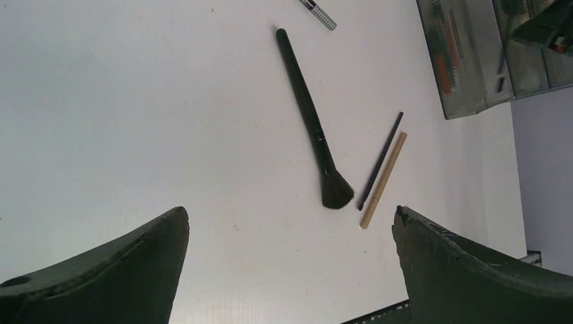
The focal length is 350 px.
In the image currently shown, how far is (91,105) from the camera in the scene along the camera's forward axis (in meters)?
0.239

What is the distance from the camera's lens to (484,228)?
59.2cm

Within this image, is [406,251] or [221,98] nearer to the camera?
[406,251]

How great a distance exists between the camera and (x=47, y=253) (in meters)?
0.212

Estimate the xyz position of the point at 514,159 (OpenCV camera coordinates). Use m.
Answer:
(0.479, -0.004, 0.713)

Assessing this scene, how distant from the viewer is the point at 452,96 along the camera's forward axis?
0.545 metres

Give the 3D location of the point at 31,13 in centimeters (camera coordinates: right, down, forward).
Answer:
(-16.2, -9.5, 22.5)

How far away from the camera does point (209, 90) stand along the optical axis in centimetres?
29.6

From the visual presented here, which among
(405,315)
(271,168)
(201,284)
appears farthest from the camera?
(405,315)

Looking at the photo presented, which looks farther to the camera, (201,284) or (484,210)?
(484,210)

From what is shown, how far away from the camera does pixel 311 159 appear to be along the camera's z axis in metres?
0.359

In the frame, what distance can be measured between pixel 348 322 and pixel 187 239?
0.911 feet

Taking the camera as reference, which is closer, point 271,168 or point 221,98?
point 221,98

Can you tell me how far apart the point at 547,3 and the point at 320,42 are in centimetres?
40.6

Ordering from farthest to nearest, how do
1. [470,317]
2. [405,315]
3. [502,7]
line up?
[502,7], [405,315], [470,317]

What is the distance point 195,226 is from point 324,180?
0.145 metres

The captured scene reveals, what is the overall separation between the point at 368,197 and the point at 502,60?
39.6cm

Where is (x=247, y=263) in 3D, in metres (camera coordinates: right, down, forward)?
(-0.034, 0.087, 0.297)

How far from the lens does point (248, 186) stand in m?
0.308

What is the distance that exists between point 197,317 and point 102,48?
8.25 inches

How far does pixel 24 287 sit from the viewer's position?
0.068m

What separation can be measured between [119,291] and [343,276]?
309 millimetres

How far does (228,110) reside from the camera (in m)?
0.306
